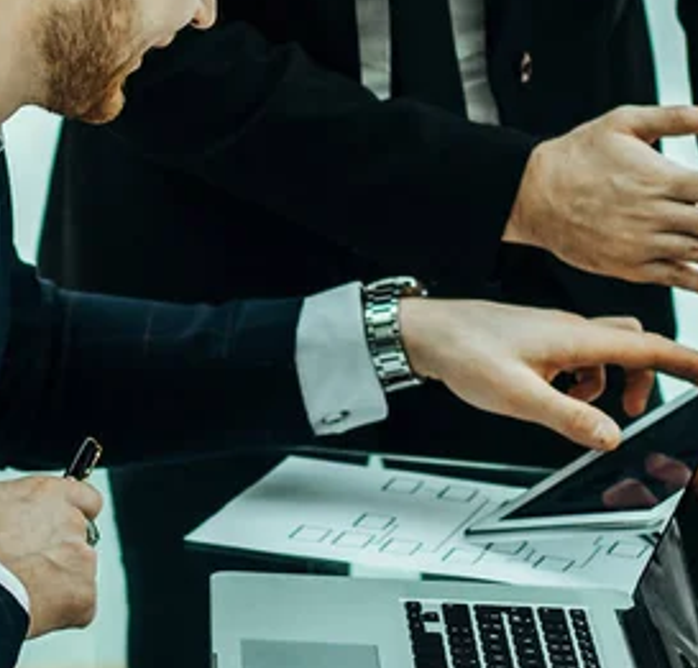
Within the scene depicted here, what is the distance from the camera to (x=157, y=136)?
6.22ft

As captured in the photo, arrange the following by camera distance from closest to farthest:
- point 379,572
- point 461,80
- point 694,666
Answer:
point 694,666
point 379,572
point 461,80

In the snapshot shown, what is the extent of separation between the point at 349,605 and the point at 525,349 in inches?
12.0

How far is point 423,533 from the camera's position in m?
1.66

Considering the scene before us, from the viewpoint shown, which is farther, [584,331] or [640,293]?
[640,293]

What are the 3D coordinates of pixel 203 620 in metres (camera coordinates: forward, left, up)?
(1.50, 0.10, -0.20)

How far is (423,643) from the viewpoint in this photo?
4.69 feet

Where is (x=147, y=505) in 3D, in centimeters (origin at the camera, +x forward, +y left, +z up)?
(174, 16, -14)

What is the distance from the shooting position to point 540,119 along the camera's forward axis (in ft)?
6.71

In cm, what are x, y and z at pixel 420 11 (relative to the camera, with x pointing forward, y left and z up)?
(194, -6, 29)

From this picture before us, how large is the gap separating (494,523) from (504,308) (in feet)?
0.61

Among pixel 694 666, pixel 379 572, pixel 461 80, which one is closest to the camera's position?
pixel 694 666

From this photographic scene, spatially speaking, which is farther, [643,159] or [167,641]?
[643,159]

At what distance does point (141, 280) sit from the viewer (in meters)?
2.03

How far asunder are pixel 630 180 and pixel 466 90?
321 millimetres

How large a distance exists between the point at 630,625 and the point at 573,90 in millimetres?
734

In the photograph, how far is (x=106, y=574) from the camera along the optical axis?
1598 millimetres

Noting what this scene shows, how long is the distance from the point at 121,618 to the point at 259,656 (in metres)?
0.15

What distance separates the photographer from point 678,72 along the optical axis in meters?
3.41

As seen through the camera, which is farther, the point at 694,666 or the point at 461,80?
the point at 461,80

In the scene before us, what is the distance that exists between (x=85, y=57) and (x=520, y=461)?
673mm

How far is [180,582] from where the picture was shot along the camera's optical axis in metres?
1.58

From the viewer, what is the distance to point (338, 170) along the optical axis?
1895mm
